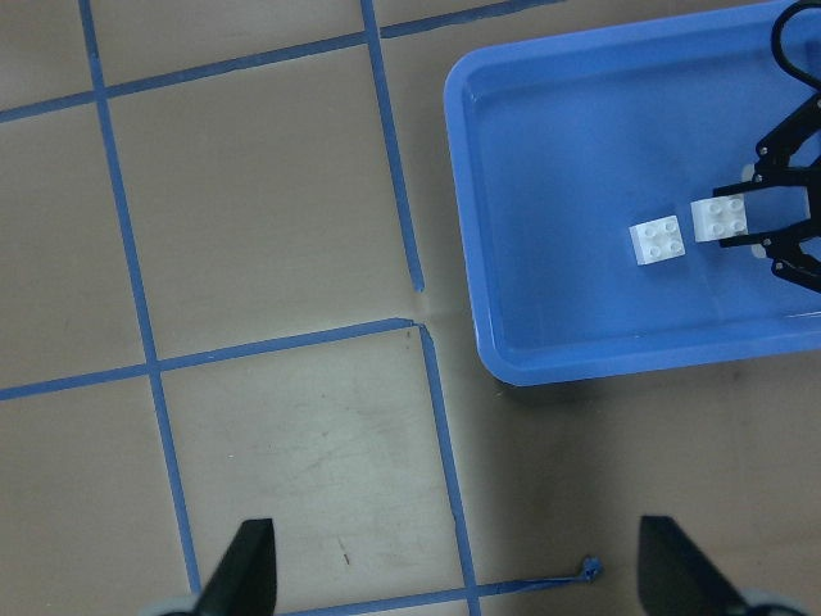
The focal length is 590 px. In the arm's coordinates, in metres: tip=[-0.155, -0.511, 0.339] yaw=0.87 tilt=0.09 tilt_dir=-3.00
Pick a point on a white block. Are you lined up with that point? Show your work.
White block: pixel (657, 238)
Going straight down, the gripper lands at: (457, 360)
Offset right in the picture ≈ 0.158 m
Offset up in the picture ≈ 0.099 m
Picture right, in the arm's axes = (cos(yaw), sin(yaw)) = (cos(0.87), sin(0.87)) = (0.645, 0.764)
Picture up, in the arm's axes = (-sin(yaw), cos(yaw)) = (-0.764, 0.645)
Move = offset right · picture right + offset up · picture up = 0.158 · (0.645, 0.764) + 0.099 · (-0.764, 0.645) = (0.026, 0.185) m
New position = tip + move = (-0.155, -0.511) + (0.026, 0.185) = (-0.129, -0.326) m
Length of the move = √(0.026² + 0.185²) = 0.187 m
Lined up (within 0.02 m)? 0.187 ≥ 0.02, so no
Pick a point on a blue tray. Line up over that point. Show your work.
Blue tray: pixel (588, 135)
Going straight down, the gripper lands at: (457, 360)
Offset right in the picture ≈ 0.109 m
Offset up in the picture ≈ 0.186 m
Picture right, in the arm's axes = (cos(yaw), sin(yaw)) = (cos(0.87), sin(0.87)) = (0.645, 0.764)
Picture up, in the arm's axes = (-sin(yaw), cos(yaw)) = (-0.764, 0.645)
Move = offset right · picture right + offset up · picture up = 0.109 · (0.645, 0.764) + 0.186 · (-0.764, 0.645) = (-0.072, 0.203) m
New position = tip + move = (-0.155, -0.511) + (-0.072, 0.203) = (-0.227, -0.308) m
Length of the move = √((-0.072)² + 0.203²) = 0.215 m
Lined up before moving (within 0.02 m)? 0.215 ≥ 0.02, so no
